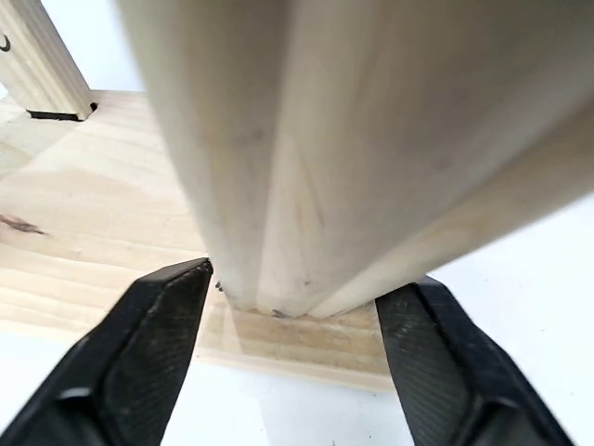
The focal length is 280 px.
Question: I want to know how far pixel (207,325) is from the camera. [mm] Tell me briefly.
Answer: Pixel (207,325) lies at roughly 104 mm from the camera.

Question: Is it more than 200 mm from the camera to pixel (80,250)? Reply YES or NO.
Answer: NO.

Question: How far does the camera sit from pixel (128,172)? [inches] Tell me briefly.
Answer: Measured from the camera, pixel (128,172) is 5.7 in away.

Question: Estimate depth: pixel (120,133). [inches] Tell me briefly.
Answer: From the viewpoint of this photo, pixel (120,133) is 6.5 in away.

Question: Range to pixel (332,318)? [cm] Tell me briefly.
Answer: Along the camera's viewing axis, pixel (332,318) is 10.4 cm out.

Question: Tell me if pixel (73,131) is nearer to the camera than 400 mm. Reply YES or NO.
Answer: YES.

